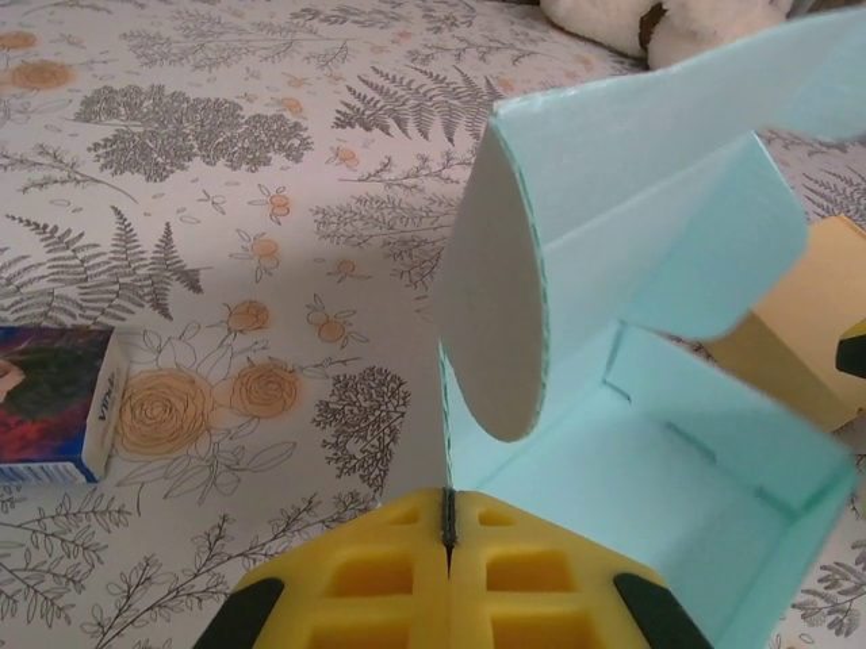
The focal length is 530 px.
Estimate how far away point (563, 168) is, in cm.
8.7
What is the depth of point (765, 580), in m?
0.210
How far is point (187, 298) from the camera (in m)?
0.244
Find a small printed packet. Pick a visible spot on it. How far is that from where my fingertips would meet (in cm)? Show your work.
Where the fingertips would meet: at (447, 518), depth ≈ 9.4 cm
Small printed packet: at (48, 407), depth ≈ 17.4 cm
Ahead = object depth - fingertip depth = 17.4 - 9.4 = 8.0 cm
Right of the fingertips ≈ -13.2 cm
Down from the fingertips ≈ -0.7 cm
Straight-line distance = √(ahead² + right² + down²) = √(8.0² + (-13.2)² + (-0.7)²) = 15.5 cm
